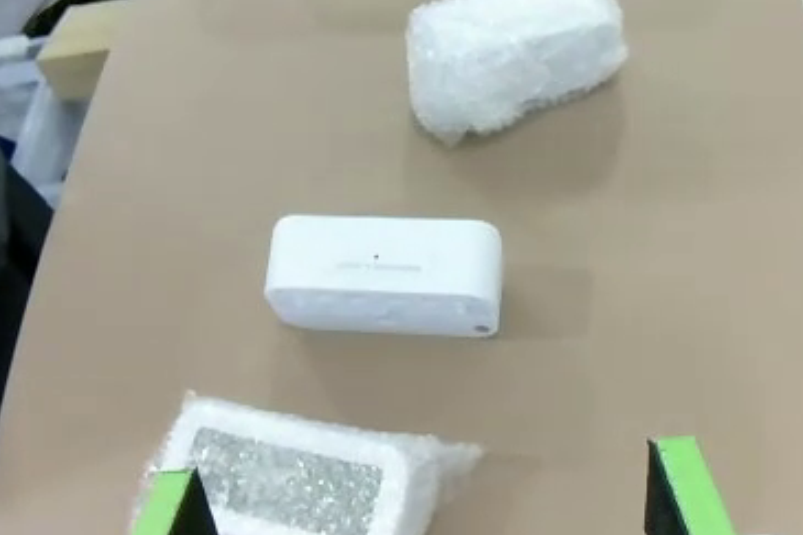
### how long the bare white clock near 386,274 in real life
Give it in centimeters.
Around 13.3cm

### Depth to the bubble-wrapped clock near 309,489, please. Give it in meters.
Around 0.402m

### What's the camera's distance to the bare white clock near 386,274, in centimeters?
Around 44.1cm

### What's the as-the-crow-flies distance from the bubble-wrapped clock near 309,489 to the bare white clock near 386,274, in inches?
Around 4.9in

